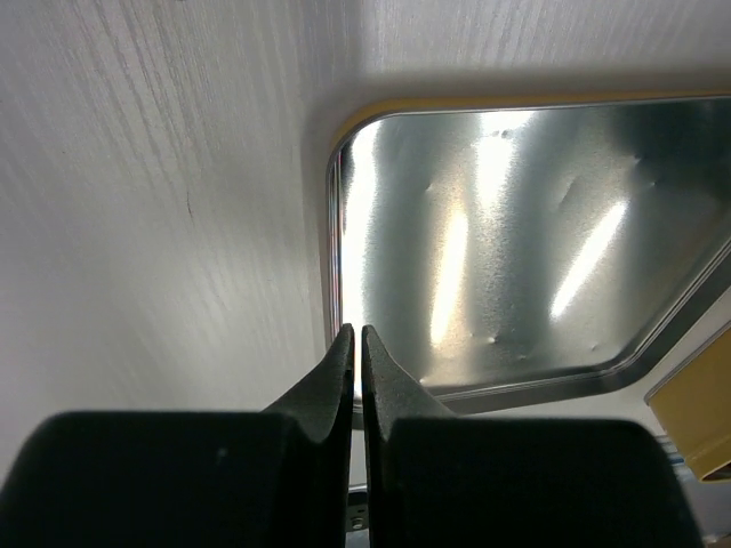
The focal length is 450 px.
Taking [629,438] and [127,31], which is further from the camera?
[127,31]

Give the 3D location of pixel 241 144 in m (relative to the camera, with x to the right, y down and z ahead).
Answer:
(-0.037, -0.039, 0.133)

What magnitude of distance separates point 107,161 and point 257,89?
5.0 centimetres

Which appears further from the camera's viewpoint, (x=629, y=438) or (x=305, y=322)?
(x=305, y=322)

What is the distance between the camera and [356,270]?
6.97 inches

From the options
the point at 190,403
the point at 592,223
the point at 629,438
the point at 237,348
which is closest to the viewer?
the point at 629,438

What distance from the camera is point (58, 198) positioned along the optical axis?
13.5cm

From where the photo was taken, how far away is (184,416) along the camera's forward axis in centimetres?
3.4

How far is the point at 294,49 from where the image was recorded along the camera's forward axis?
11.6 centimetres

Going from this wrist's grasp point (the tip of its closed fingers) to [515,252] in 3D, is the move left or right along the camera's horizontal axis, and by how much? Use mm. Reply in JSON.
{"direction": "right", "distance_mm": 65}

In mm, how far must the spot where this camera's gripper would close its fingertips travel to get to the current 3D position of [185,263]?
67

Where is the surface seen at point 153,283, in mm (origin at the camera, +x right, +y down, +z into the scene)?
(-79, 3, 166)

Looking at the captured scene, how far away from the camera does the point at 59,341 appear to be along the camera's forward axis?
7.13 inches

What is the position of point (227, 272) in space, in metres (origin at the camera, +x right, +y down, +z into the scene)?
(-0.052, -0.002, 0.168)

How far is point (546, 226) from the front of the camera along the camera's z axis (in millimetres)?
176

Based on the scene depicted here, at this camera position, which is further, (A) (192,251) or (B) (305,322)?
(B) (305,322)

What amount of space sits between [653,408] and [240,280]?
0.293 meters

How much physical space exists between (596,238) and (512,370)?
10.0cm

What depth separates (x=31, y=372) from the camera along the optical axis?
19.2 centimetres

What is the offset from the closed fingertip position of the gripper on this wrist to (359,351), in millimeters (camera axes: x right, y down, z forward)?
(0, 12, 36)

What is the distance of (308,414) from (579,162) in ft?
0.432

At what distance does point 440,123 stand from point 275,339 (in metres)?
0.118

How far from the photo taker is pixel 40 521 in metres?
0.029

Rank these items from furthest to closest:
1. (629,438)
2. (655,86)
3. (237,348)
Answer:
(237,348)
(655,86)
(629,438)

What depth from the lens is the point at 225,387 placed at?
0.224 m

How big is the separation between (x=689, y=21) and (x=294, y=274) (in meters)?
0.149

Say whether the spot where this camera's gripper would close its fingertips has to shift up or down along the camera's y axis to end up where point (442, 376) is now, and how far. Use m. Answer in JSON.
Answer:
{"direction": "down", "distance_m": 0.037}
